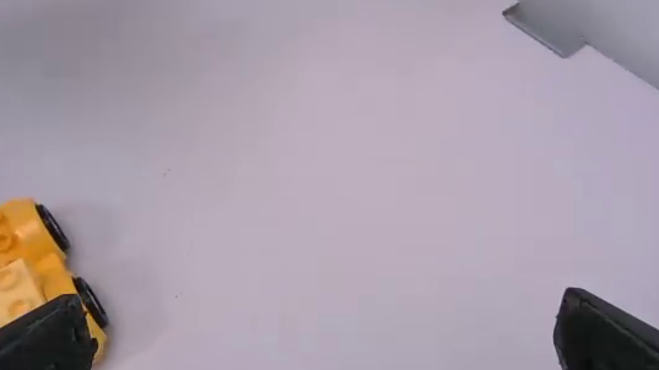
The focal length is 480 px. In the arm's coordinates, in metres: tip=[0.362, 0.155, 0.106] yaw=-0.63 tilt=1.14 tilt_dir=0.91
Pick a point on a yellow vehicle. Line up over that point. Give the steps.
Yellow vehicle: pixel (1, 239)
Spot straight below the gripper: below the picture
Offset right in the picture ≈ -0.146 m
Offset up in the picture ≈ 0.076 m
Picture right, in the arm's axes = (cos(yaw), sin(yaw)) = (cos(-0.63), sin(-0.63)) = (0.808, -0.589)
Picture up, in the arm's axes = (-sin(yaw), cos(yaw)) = (0.589, 0.808)
Move = offset right × picture right + offset up × picture up = -0.146 × (0.808, -0.589) + 0.076 × (0.589, 0.808) = (-0.073, 0.147) m
New position = tip + move = (0.362, 0.155) + (-0.073, 0.147) = (0.289, 0.302) m
Distance to move = √((-0.073)² + 0.147²) = 0.164 m
Lined up to begin with (within 0.02 m)? 0.164 ≥ 0.02, so no
